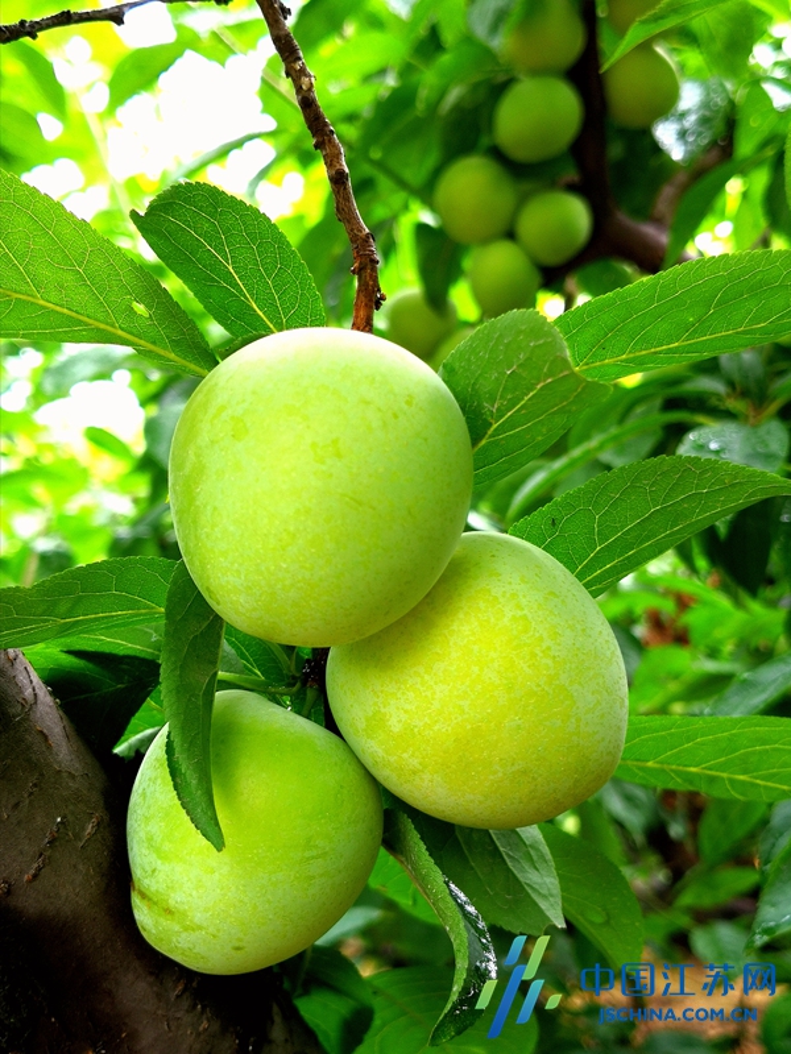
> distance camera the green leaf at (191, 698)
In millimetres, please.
223 mm
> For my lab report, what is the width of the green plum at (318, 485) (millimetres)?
50 mm
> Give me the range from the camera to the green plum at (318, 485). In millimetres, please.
206 mm
